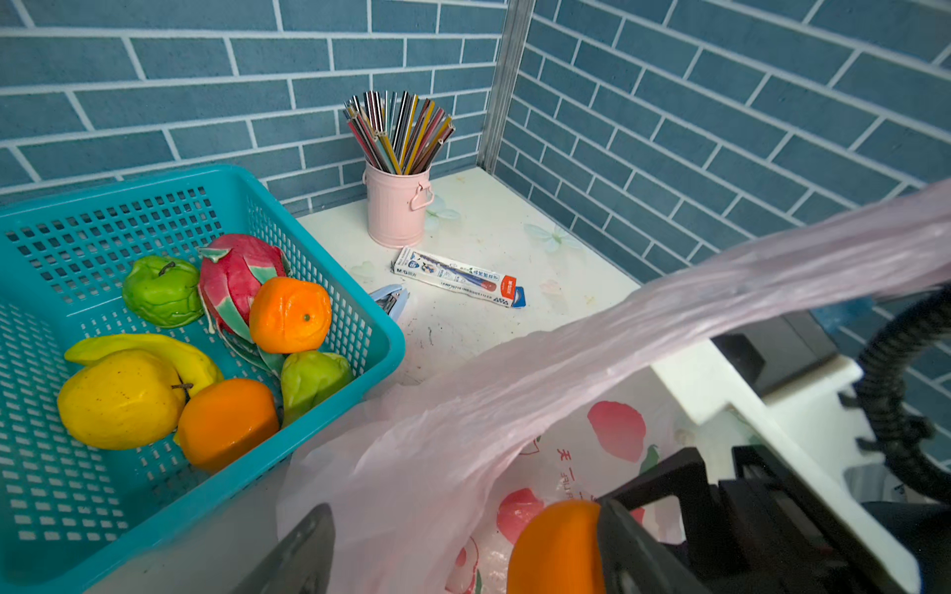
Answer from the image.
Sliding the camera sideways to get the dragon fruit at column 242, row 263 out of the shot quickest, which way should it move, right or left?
right

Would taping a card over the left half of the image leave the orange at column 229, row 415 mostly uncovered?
no

